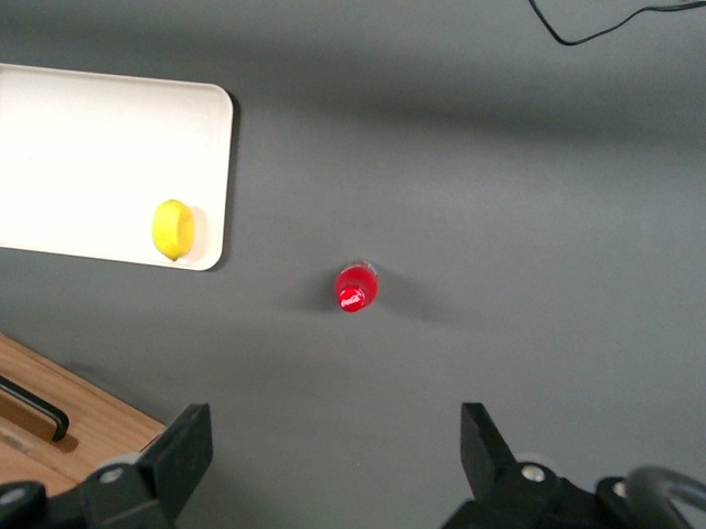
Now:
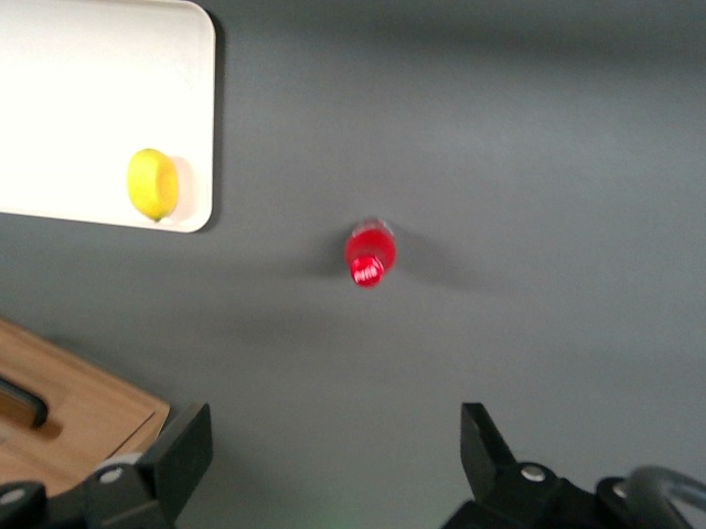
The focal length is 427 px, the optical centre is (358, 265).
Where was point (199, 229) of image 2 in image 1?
[209, 268]
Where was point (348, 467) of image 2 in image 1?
[335, 491]
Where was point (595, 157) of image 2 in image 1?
[545, 211]
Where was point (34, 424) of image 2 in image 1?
[54, 439]
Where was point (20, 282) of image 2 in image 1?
[47, 313]
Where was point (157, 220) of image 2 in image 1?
[174, 260]
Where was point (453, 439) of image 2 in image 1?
[433, 462]
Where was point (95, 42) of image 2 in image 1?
[134, 114]
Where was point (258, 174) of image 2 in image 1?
[263, 222]
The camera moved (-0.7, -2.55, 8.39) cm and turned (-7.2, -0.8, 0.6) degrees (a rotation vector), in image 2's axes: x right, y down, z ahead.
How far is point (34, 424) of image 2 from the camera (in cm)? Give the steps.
Match in image 1: (54, 439)
Lens distortion: small
Without the rotation = (54, 439) rotated by (7.2, 0.8, -0.6) degrees = (77, 381)
Disparity in x = 77 - 34 = 43 px
Pixels from centre = 77 - 358 = -281 px
Depth = (focal length * move right - pixels from centre * move ahead) / disparity = (427 * (-0.7) - (-281) * 8.39) / 43 = (-298.9 - (-2357.59)) / 43 = 2058.69 / 43 = 47.9 cm
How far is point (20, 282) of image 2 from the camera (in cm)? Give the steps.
Match in image 1: (47, 313)
Lens distortion: small
Without the rotation = (47, 313) rotated by (7.2, 0.8, -0.6) degrees = (58, 262)
Disparity in x = 58 - 20 = 38 px
Pixels from centre = 58 - 358 = -300 px
Depth = (focal length * move right - pixels from centre * move ahead) / disparity = (427 * (-0.7) - (-300) * 8.39) / 38 = (-298.9 - (-2517)) / 38 = 2218.1 / 38 = 58.4 cm
